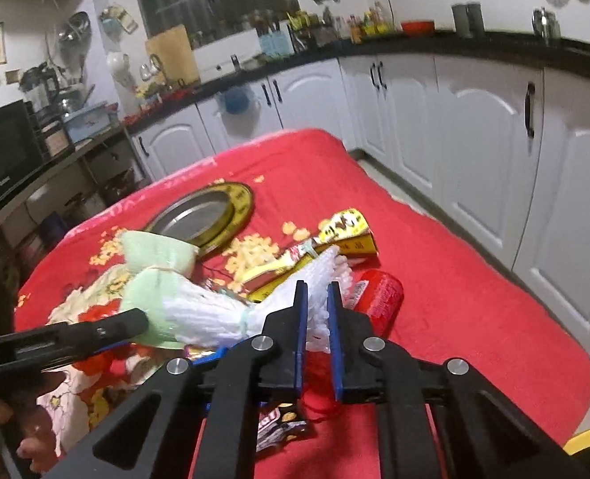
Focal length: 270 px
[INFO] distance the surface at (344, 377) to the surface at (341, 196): 269 mm
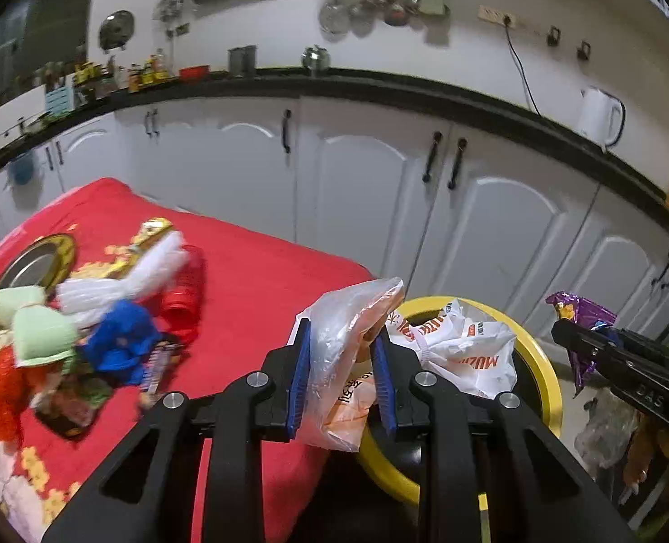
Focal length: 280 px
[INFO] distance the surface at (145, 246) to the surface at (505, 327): 343 mm
